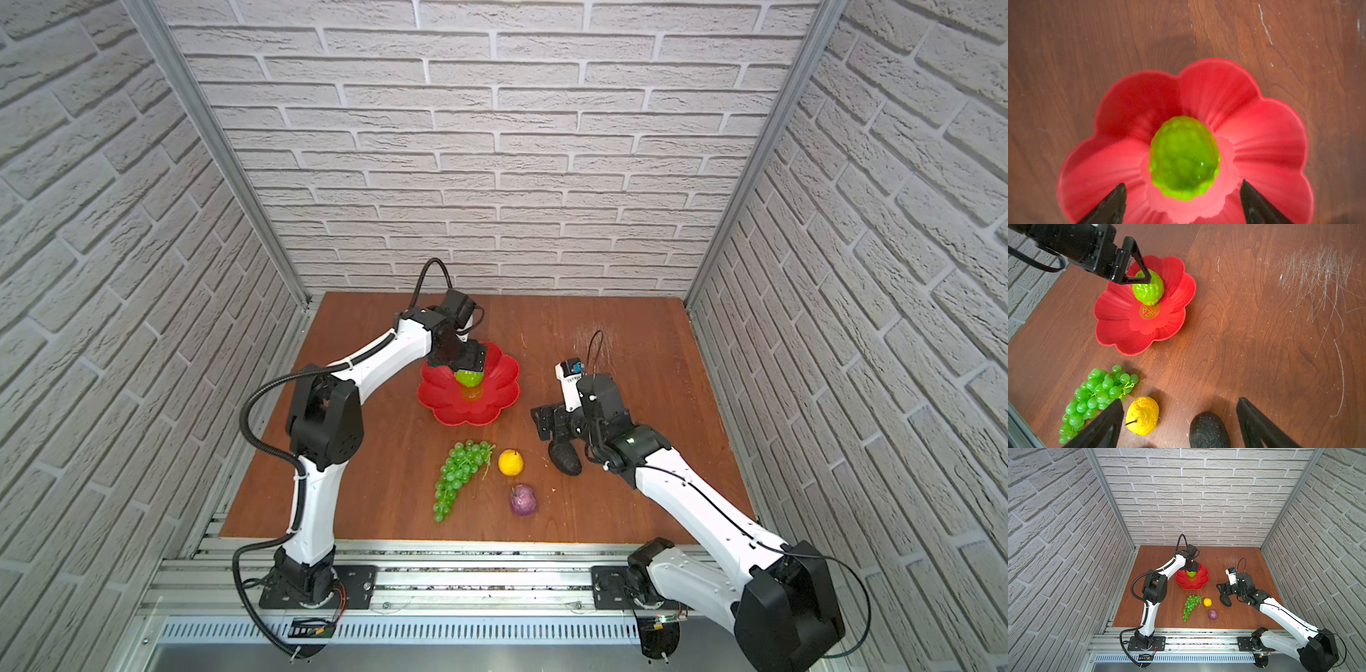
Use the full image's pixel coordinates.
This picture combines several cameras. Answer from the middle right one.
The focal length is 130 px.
How far are the pincers' tips from the dark avocado seen at (1208,430)?

10.7 cm.

does the gripper's pointing line pass within 3 cm of the gold emblem seen at (1149,311)
Yes or no?

No.

would 40 cm of forward travel leave the gripper short of the gold emblem seen at (1149,311)
Yes or no?

No.

